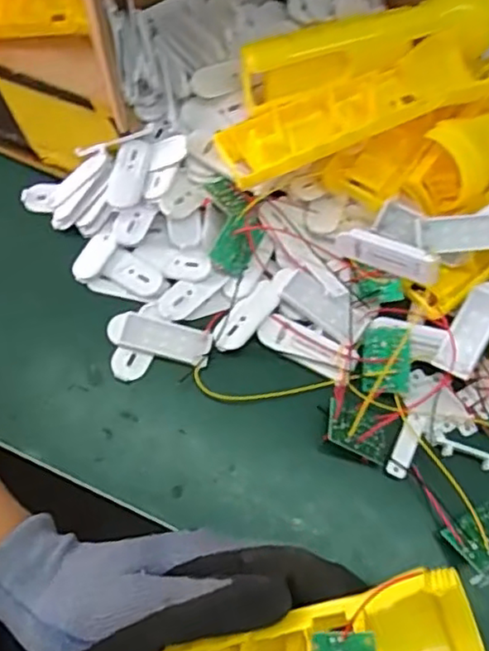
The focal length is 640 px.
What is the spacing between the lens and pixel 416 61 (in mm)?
370

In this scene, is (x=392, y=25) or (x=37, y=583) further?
(x=392, y=25)

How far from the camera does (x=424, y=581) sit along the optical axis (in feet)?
0.813

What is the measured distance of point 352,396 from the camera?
346mm

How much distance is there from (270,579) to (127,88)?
11.17 inches

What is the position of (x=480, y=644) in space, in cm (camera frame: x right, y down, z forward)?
(9.2, 12.5, 25.8)

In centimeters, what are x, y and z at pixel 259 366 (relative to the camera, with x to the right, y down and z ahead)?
(0.8, 2.2, 35.9)

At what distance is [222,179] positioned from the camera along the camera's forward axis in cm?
37.3

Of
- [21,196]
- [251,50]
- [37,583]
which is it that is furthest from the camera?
[21,196]

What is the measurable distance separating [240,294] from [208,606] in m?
0.171

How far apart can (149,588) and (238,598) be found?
1.43 inches

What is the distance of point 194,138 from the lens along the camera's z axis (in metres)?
0.377

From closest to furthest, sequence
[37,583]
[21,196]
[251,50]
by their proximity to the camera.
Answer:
[37,583] < [251,50] < [21,196]

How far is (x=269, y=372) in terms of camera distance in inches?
14.06

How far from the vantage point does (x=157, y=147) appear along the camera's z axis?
1.235 feet

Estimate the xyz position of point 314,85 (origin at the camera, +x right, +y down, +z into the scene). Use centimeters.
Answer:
(4.0, -13.9, 36.6)

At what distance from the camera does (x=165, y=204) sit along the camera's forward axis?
1.190ft

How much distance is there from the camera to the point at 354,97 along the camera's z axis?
37.0 cm

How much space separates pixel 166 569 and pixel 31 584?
0.061 meters

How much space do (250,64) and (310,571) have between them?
0.850ft

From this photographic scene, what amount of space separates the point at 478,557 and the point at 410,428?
68mm

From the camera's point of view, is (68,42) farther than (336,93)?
Yes
